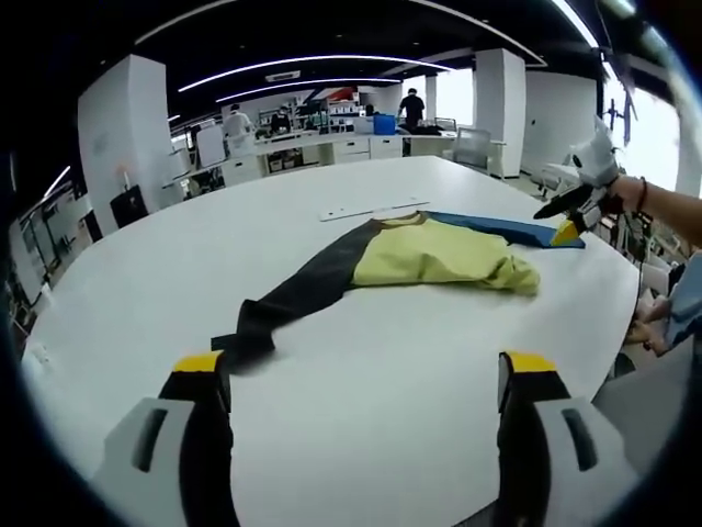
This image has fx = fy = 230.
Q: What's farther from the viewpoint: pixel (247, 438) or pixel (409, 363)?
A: pixel (409, 363)
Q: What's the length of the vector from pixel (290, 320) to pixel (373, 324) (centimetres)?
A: 11 centimeters
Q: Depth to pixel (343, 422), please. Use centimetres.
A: 18 centimeters
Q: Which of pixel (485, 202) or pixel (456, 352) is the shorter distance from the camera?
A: pixel (456, 352)
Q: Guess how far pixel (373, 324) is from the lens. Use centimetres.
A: 28 centimeters
